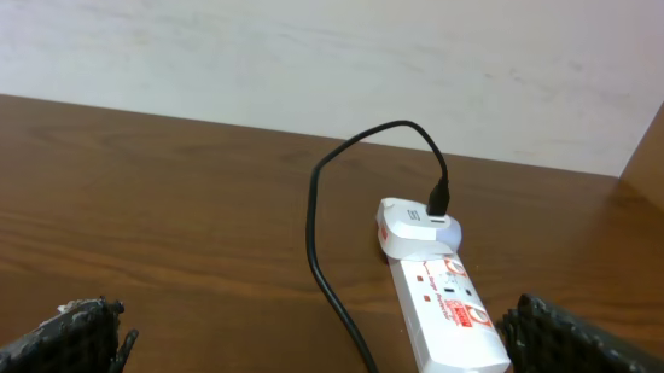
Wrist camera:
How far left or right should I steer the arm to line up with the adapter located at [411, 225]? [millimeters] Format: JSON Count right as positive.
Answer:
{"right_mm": 90}
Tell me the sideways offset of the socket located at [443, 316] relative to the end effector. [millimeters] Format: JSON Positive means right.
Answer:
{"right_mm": 101}
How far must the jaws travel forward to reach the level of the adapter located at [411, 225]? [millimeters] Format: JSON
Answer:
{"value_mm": 225}
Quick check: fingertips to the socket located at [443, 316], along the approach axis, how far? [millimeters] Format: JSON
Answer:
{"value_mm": 152}
